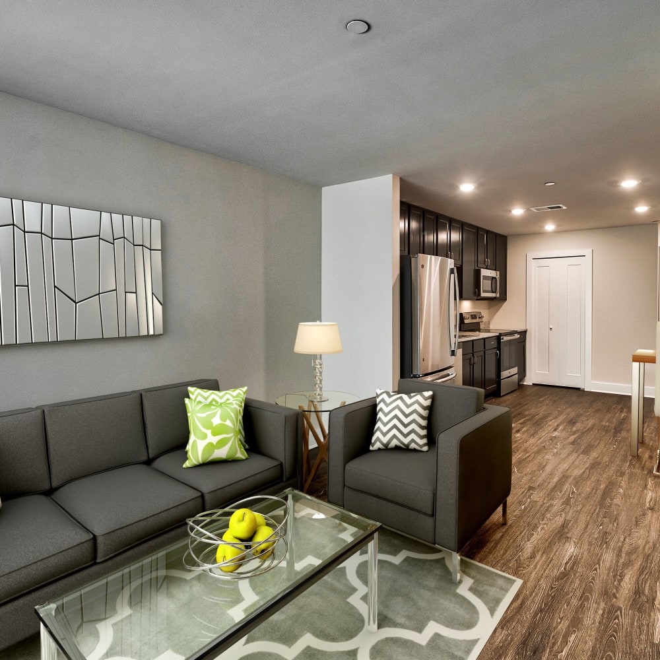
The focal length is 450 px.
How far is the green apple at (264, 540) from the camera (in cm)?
168.7
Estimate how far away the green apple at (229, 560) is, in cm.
163.5
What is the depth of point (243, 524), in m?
1.692
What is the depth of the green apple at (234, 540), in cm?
168.7
